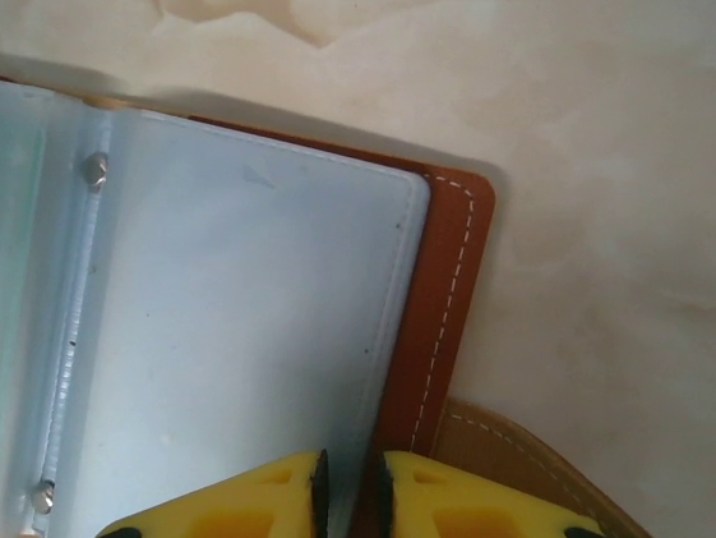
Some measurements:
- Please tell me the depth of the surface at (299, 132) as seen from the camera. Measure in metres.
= 0.098
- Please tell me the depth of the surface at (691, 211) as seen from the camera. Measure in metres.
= 0.085
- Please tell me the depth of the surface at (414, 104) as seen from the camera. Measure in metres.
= 0.093
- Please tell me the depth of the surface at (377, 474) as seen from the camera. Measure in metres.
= 0.090
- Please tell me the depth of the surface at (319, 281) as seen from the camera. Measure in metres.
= 0.089
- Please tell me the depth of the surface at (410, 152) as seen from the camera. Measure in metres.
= 0.094
